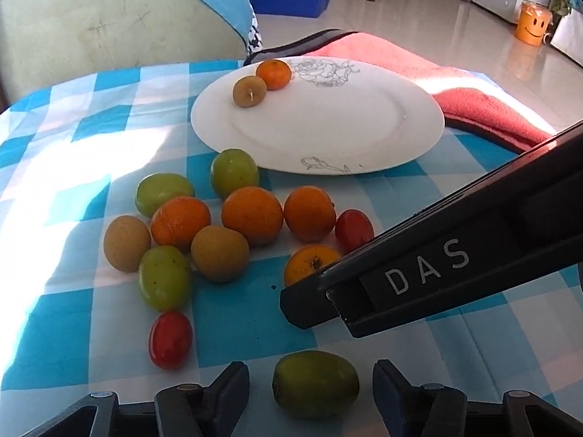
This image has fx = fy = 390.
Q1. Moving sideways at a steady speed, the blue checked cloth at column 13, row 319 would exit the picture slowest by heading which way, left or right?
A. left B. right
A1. B

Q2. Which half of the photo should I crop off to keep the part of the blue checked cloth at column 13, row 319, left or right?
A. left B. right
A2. B

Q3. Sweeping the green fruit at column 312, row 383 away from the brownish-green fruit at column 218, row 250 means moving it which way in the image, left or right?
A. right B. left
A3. A

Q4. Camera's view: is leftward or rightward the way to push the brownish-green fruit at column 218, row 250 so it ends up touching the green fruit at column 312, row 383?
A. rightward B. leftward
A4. A

